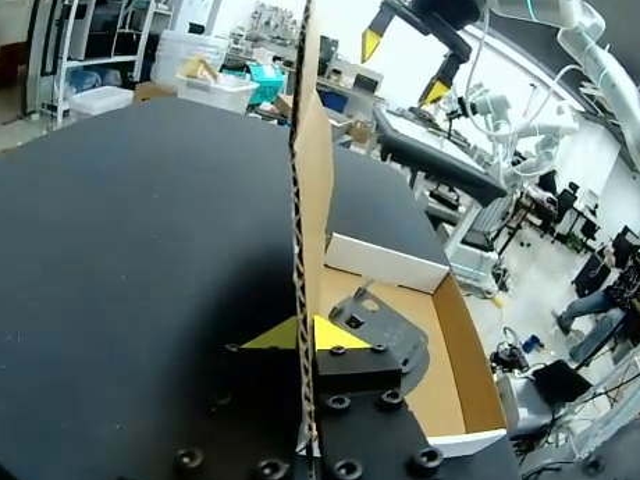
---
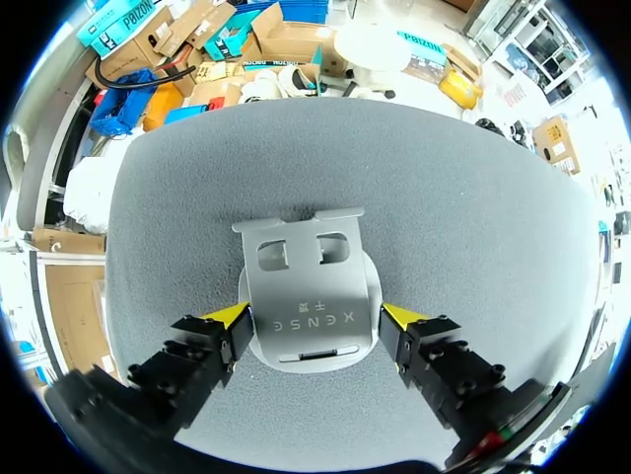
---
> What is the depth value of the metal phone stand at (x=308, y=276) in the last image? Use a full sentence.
Along the camera's viewing axis, the metal phone stand at (x=308, y=276) in the last image is 10cm out.
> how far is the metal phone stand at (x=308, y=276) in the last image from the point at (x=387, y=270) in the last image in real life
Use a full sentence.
The Euclidean distance from the point at (x=387, y=270) in the last image to the metal phone stand at (x=308, y=276) in the last image measures 5cm.
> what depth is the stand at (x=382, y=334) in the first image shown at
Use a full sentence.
Looking through the camera, the stand at (x=382, y=334) in the first image shown is about 22cm away.
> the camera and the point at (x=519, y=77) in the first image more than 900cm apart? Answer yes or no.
no
